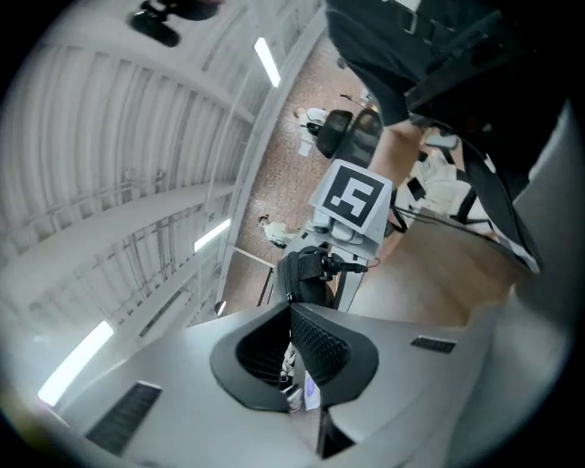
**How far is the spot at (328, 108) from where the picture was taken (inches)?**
around 104.2 in

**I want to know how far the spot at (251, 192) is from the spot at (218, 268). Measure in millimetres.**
around 3041 mm

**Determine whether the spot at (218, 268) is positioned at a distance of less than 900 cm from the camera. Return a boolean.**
true

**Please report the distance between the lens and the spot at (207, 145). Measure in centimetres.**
around 202.2 cm

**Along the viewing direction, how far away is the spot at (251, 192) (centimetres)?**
around 372.5 cm

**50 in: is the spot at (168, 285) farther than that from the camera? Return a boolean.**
true

